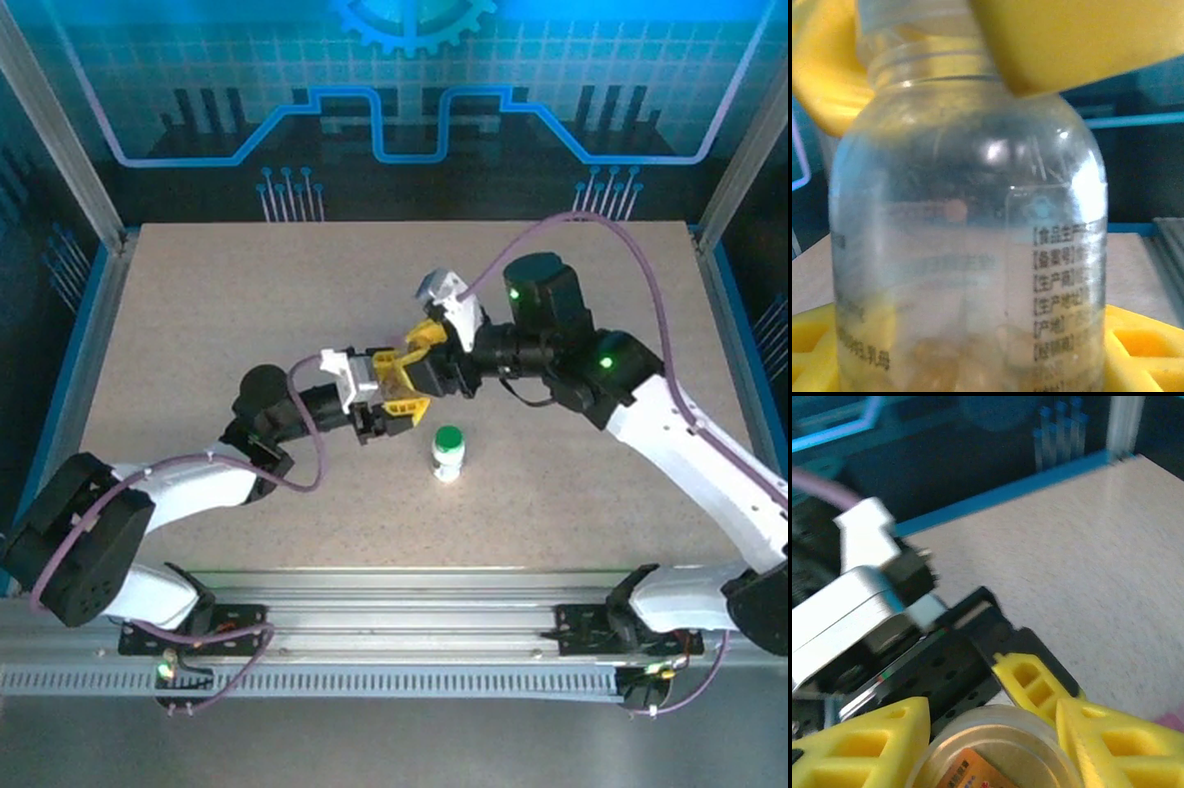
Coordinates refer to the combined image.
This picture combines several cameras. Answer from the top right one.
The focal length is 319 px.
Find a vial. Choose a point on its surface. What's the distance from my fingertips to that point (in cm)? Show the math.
Where the fingertips would meet: at (971, 312), depth ~ 9.3 cm
Vial: at (968, 245), depth ~ 4.8 cm
Ahead = object depth - fingertip depth = 4.8 - 9.3 = -4.5 cm
Right of the fingertips ~ -0.1 cm
Down from the fingertips ~ -2.7 cm
Distance = sqrt(ahead**2 + right**2 + down**2) = sqrt((-4.5)**2 + (-0.1)**2 + (-2.7)**2) = 5.2 cm
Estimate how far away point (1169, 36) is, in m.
0.035
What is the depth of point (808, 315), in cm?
7.5
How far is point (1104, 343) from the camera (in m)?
0.062
